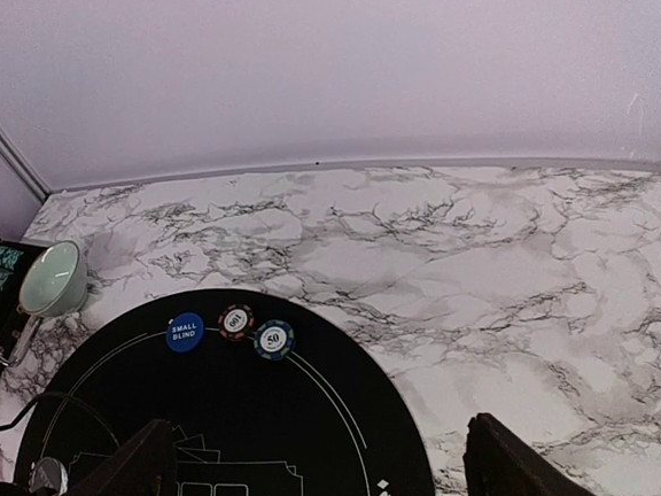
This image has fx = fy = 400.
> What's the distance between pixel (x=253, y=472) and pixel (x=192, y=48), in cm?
About 48.8 centimeters apart.
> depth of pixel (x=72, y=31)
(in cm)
About 42.9 centimeters from the camera.
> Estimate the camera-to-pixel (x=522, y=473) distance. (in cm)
Approximately 6.6 centimeters.
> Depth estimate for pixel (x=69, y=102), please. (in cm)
Around 54.0 centimeters.
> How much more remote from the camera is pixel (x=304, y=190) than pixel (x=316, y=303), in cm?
11.0 centimeters more distance.
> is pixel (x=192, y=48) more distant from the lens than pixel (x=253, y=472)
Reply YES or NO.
YES
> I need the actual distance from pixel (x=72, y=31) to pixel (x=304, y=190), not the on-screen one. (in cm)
About 42.1 centimeters.
